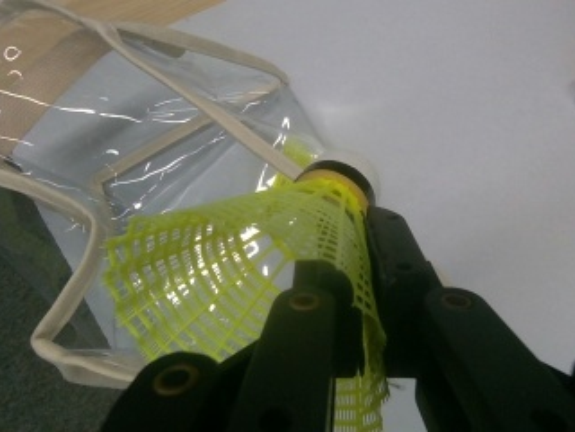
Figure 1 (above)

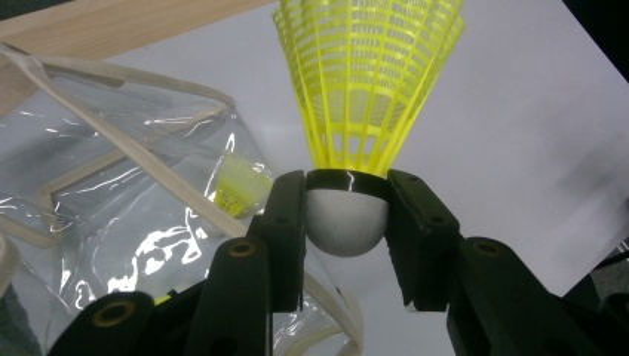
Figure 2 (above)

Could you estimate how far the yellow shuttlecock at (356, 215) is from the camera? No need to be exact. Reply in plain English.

The camera is 93 millimeters from the yellow shuttlecock at (356, 215).

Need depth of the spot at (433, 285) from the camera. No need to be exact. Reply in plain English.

Estimated at 78 millimeters.

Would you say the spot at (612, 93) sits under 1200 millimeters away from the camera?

yep

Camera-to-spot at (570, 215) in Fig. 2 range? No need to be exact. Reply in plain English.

It's about 418 millimeters away.

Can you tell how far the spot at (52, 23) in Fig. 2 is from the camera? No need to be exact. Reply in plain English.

I'd say 362 millimeters.

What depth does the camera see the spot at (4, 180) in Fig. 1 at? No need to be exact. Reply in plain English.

It's roughly 218 millimeters from the lens.

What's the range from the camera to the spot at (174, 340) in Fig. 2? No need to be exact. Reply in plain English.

I'd estimate 60 millimeters.

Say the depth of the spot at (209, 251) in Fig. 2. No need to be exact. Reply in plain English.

The depth is 325 millimeters.

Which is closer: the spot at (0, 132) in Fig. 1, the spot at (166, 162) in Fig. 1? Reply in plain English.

The spot at (0, 132) in Fig. 1 sits closer.

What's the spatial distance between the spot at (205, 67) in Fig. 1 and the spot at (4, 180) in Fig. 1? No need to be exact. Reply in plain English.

They're about 211 millimeters apart.

